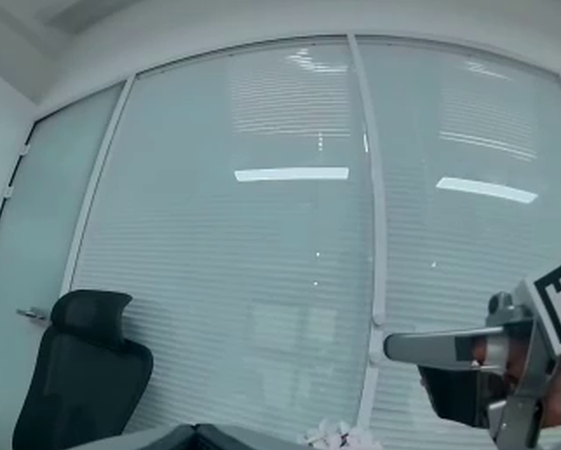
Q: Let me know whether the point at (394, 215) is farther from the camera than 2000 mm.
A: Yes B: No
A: B
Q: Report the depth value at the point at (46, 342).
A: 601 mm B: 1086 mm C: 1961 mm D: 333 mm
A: A
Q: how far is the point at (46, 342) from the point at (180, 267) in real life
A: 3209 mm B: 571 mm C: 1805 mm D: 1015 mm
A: B
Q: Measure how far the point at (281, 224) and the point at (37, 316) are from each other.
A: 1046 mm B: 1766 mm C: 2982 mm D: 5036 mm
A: A
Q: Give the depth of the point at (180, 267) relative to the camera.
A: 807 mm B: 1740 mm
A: A
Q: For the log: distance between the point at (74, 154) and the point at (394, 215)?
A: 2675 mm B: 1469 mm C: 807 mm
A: B
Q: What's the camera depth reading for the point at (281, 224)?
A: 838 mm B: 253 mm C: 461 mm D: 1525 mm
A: A
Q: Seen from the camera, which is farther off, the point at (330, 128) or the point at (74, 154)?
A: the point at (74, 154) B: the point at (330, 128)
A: A
